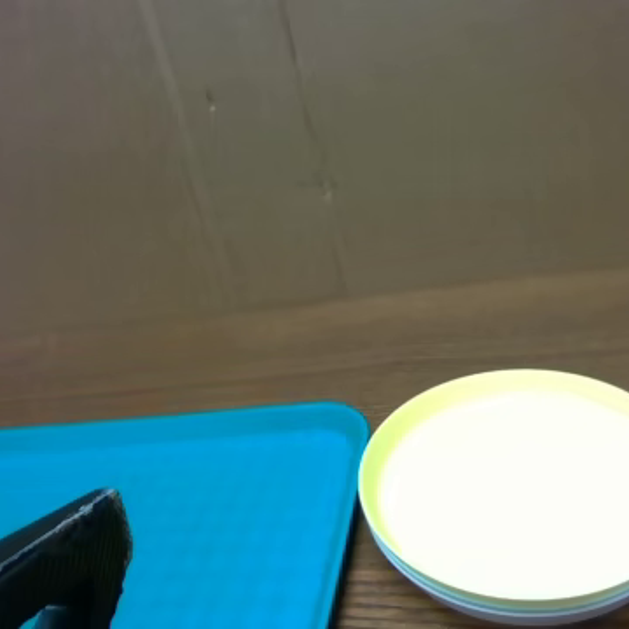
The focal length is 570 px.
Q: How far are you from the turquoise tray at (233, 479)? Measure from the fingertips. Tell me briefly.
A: About 32.6 centimeters from the turquoise tray at (233, 479).
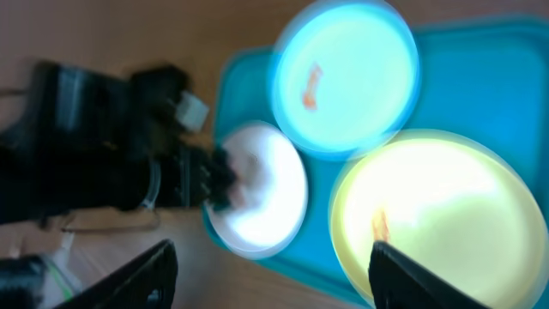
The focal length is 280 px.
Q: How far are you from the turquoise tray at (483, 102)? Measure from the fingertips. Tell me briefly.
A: About 28.2 centimeters from the turquoise tray at (483, 102).
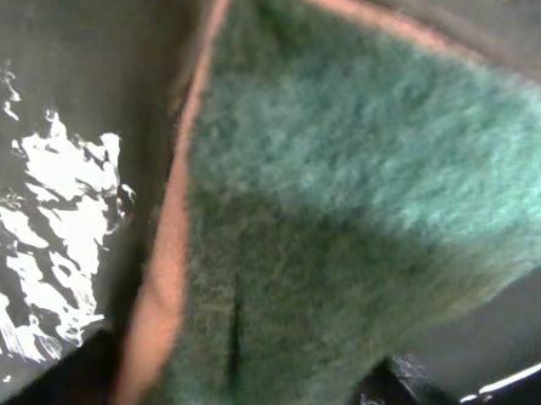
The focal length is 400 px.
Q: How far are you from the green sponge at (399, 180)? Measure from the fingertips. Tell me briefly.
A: About 5.4 centimeters from the green sponge at (399, 180).
